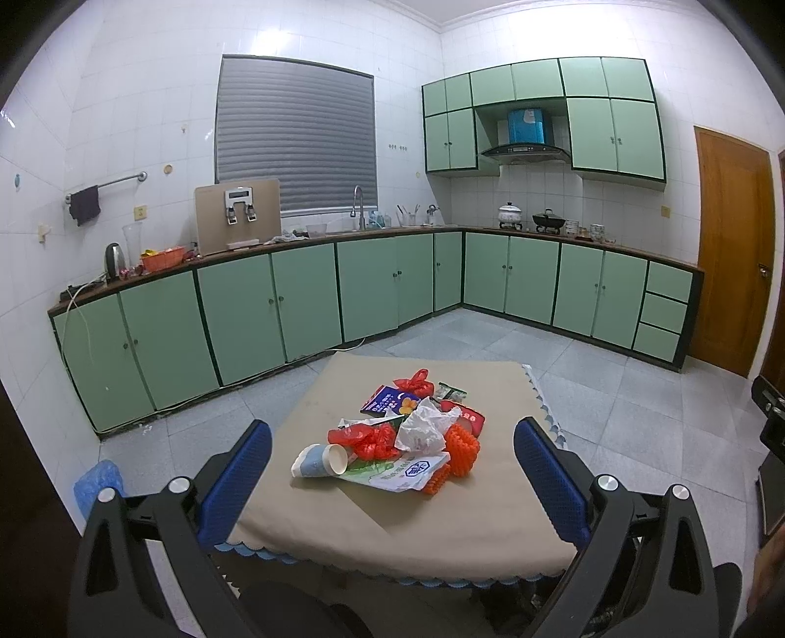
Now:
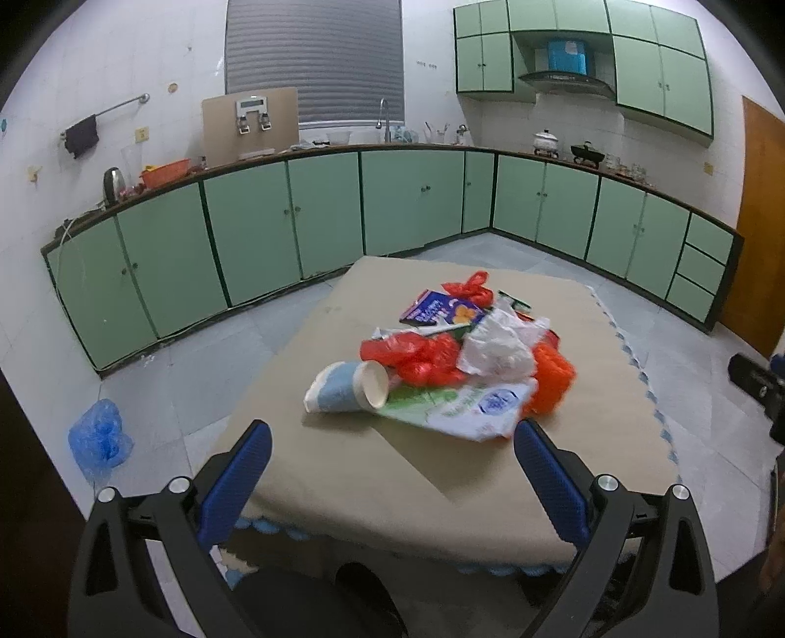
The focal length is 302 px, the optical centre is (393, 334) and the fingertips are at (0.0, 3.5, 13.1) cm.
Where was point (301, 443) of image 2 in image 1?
[291, 499]
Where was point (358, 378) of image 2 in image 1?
[326, 456]
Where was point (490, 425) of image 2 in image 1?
[407, 483]
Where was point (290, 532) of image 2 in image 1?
[283, 559]
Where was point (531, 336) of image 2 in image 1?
[445, 423]
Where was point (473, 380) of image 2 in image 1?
[405, 455]
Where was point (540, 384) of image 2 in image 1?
[452, 455]
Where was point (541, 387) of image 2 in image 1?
[452, 458]
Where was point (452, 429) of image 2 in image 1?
[383, 486]
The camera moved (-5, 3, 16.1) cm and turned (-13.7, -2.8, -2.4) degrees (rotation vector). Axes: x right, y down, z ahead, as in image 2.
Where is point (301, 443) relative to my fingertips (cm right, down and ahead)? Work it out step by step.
Match in image 1: (291, 499)
Lens distortion: too large to triangulate
Depth by eye ≈ 29.8 cm
Right of the camera ≈ -9.8 cm
Down from the camera ≈ 11.8 cm
Offset = (right, down, depth) - fingertips = (-9.8, 11.8, 29.8) - (0.0, 3.5, 13.1) = (-9.8, 8.3, 16.7) cm
Is that point where the fingertips would close? no
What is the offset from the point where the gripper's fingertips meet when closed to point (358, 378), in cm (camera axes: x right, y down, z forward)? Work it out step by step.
Match in image 1: (326, 456)
Lens distortion: too large to triangulate
Depth by eye ≈ 29.2 cm
Right of the camera ≈ -3.3 cm
Down from the camera ≈ 4.4 cm
Offset = (right, down, depth) - fingertips = (-3.3, 4.4, 29.2) - (0.0, 3.5, 13.1) = (-3.3, 0.9, 16.1) cm
Is that point where the fingertips would close? no
